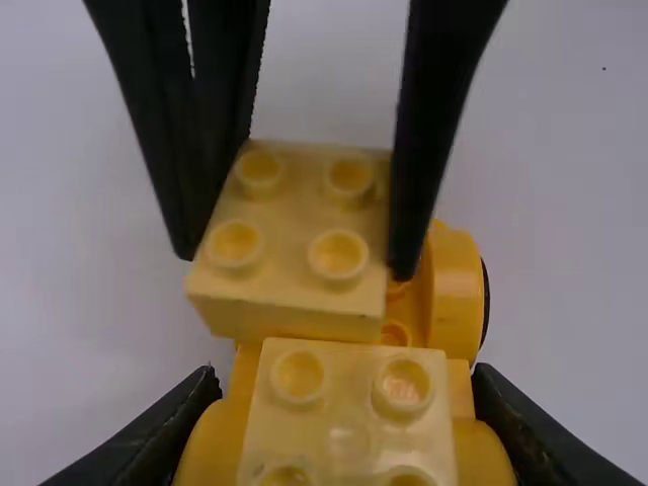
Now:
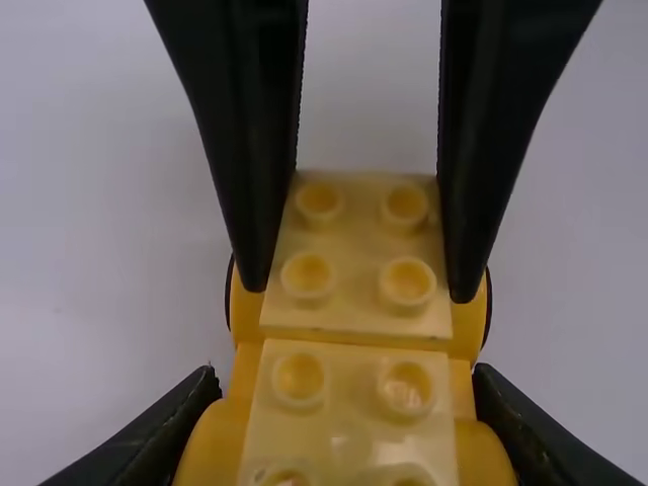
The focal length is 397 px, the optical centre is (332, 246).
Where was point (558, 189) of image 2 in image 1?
[620, 185]
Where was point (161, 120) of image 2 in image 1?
hidden
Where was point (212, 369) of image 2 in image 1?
on the gripper
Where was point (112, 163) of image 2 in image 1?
hidden
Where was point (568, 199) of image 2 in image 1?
[631, 195]
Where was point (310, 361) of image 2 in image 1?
moved
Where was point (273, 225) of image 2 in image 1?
moved
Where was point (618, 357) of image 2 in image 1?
out of view
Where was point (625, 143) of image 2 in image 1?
out of view
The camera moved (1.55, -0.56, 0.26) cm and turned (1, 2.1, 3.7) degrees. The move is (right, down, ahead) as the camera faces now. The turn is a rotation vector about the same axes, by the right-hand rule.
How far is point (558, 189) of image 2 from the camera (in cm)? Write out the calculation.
In image 1: (620, 185)
Lens distortion: small
Without the rotation = (620, 185) rotated by (-1, -2.1, -3.7) degrees = (593, 176)
Disparity in x = 593 - 558 = 35 px
Pixels from centre = 593 - 332 = 261 px
Depth = (focal length × move right - pixels from centre × move ahead) / disparity = (397 × 1.55 - 261 × 0.26) / 35 = (615.35 - 67.86) / 35 = 547.49 / 35 = 15.6 cm
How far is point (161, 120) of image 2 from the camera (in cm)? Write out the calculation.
In image 1: hidden, so can't triangulate
Depth by eye ≈ 17.5 cm
